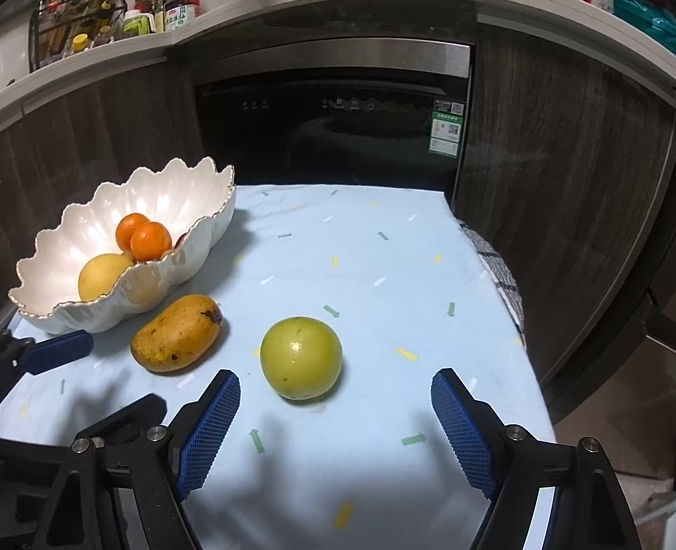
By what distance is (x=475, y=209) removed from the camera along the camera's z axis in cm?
41.3

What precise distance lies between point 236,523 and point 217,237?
225 mm

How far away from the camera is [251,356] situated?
0.19 m

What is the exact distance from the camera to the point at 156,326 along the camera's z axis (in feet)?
0.57

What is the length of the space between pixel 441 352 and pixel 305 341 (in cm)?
9.8

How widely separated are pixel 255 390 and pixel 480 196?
1.311ft

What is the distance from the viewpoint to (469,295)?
0.23 meters

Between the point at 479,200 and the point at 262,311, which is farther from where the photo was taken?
the point at 479,200

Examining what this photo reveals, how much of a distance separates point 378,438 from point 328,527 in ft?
0.19

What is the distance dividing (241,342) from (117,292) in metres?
0.10

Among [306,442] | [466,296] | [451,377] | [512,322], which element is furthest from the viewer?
[466,296]

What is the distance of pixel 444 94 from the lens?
1.095ft

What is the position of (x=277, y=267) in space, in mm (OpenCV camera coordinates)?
(-55, -7, 265)

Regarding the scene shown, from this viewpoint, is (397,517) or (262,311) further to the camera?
(262,311)

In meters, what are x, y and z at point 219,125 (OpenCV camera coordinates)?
(-0.264, -0.339, 0.564)

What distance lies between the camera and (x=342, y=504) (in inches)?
4.59

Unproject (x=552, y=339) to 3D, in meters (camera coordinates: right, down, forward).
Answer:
(0.418, 0.118, 0.451)

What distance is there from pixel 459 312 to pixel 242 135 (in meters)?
0.56

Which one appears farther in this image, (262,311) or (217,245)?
(217,245)

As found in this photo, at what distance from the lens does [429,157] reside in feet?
1.33

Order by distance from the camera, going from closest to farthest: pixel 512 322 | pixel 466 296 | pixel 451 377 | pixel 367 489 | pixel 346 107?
pixel 451 377, pixel 367 489, pixel 512 322, pixel 466 296, pixel 346 107

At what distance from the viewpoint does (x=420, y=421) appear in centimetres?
15.2

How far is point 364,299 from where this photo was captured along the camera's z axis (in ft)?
0.76
